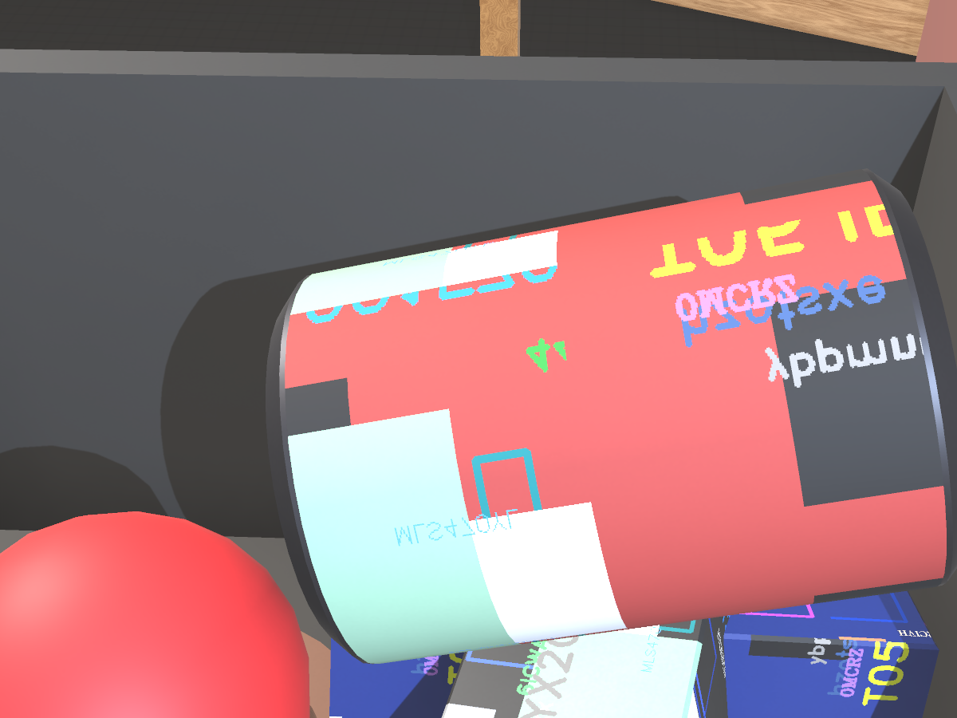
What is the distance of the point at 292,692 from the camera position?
7.81 inches

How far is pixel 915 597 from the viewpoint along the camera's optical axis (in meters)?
0.321

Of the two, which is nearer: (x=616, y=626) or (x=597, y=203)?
(x=616, y=626)

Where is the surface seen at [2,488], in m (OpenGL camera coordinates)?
(-0.151, -0.041, -0.414)

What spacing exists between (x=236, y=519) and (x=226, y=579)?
0.226 m

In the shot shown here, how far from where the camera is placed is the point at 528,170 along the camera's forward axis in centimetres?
32.8

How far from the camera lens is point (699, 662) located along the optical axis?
244 millimetres

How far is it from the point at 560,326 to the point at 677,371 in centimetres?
2.0

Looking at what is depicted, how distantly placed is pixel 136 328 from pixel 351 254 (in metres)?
0.068

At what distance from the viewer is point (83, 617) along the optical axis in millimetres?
183

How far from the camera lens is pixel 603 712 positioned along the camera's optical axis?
23.9 cm

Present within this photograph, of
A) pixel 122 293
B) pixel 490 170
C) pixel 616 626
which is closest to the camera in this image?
pixel 616 626

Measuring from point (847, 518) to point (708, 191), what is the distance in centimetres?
14.3

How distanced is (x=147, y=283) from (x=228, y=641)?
0.186 m

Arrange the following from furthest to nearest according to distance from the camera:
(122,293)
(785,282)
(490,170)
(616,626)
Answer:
(122,293) > (490,170) > (616,626) > (785,282)

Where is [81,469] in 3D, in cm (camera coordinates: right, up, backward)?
(-12.3, -3.4, -40.7)

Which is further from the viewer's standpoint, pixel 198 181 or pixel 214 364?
pixel 214 364

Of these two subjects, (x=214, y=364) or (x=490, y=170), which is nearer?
(x=490, y=170)

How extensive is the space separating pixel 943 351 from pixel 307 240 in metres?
0.189

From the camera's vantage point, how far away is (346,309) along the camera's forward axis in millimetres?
223

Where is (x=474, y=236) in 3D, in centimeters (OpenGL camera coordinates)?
(-0.1, 3.2, -34.2)

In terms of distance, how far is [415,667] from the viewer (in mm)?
270

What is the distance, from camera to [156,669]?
0.596ft
